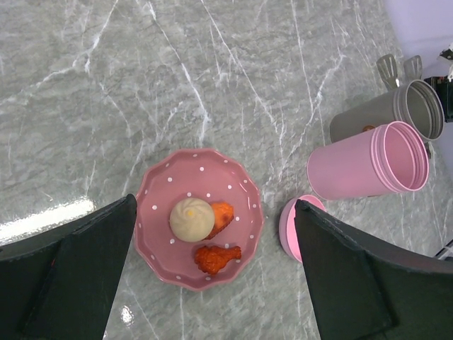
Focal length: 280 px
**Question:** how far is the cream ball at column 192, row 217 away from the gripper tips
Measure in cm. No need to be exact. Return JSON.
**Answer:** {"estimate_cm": 21}

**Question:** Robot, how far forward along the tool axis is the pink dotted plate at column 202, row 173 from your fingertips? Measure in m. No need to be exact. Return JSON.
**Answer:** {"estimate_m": 0.18}

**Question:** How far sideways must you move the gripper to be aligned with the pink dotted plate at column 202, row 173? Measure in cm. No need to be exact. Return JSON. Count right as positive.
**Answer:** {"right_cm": -3}

